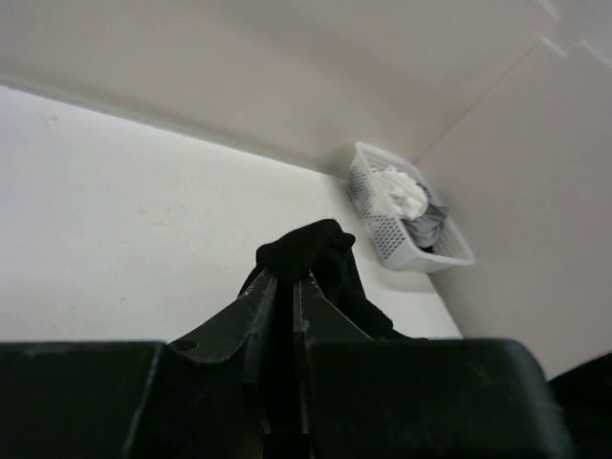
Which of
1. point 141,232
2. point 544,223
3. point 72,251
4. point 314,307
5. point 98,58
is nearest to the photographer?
point 314,307

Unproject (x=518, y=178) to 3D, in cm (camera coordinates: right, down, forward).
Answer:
(49.1, -12.6, 82.5)

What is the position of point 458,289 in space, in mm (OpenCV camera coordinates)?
(391, 133, 910)

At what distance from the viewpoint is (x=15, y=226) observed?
44.1cm

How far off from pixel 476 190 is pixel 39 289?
0.89 metres

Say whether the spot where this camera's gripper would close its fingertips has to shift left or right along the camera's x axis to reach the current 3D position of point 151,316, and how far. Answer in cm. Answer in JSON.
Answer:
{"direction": "left", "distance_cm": 18.0}

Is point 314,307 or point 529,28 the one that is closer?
point 314,307

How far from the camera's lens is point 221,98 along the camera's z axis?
0.71m

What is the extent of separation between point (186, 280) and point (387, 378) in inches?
20.64

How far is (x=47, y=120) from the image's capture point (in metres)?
0.56

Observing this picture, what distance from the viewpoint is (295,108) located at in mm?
780

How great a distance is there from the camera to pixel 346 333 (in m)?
0.08

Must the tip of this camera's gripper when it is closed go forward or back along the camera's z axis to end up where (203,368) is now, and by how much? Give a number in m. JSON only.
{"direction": "back", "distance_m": 0.106}

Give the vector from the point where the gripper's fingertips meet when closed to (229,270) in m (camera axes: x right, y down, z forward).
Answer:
(-0.104, 0.038, 0.431)

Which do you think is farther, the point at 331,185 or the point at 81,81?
the point at 331,185

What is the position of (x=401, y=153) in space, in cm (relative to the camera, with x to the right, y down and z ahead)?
(27.7, -22.0, 100.7)

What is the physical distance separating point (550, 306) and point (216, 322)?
0.85m

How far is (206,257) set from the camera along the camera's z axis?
569 mm

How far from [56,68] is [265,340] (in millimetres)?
678

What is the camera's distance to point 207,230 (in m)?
0.60

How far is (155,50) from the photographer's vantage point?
0.60m

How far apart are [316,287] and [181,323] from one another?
411 millimetres

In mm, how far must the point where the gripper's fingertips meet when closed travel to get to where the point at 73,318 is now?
371

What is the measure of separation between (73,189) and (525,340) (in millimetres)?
883

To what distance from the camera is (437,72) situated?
808 mm

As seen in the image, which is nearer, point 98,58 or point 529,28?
point 98,58

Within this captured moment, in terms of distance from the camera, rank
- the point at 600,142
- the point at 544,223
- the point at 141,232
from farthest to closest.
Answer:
the point at 544,223, the point at 600,142, the point at 141,232
